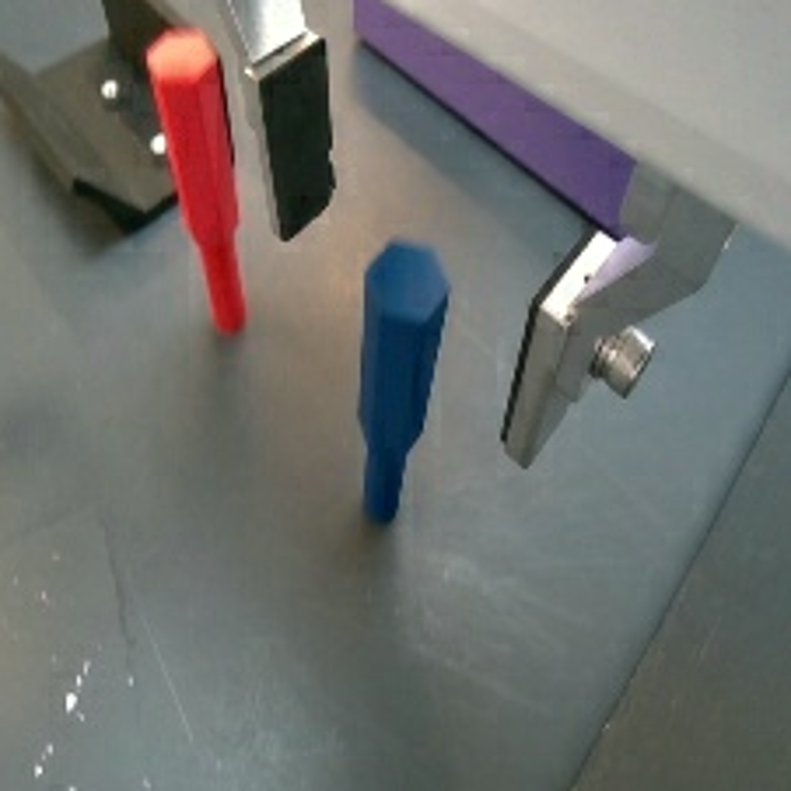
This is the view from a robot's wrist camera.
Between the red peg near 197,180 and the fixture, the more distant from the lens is the fixture.
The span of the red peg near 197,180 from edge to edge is 2.2 centimeters.
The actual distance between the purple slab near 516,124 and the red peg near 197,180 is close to 19.2 centimeters.
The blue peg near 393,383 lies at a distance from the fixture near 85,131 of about 25.3 centimeters.
